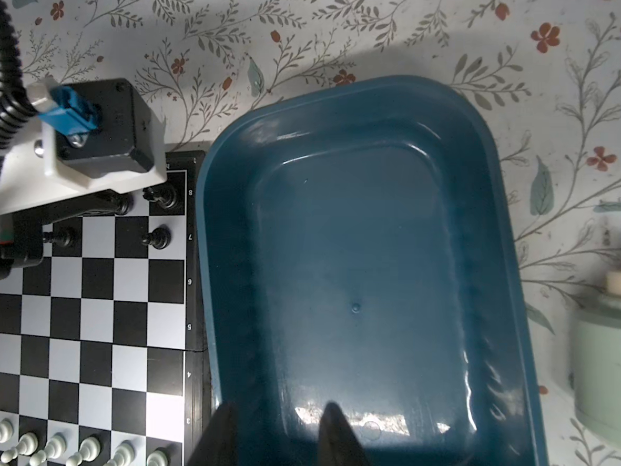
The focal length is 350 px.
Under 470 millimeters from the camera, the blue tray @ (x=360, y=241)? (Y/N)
Y

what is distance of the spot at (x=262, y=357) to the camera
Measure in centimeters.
25.6 centimeters

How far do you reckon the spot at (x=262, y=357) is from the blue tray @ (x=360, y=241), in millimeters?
105 millimeters

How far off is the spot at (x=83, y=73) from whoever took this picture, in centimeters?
29.7 centimeters

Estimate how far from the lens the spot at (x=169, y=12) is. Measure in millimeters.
283 millimeters

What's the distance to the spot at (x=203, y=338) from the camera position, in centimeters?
26.2 centimeters

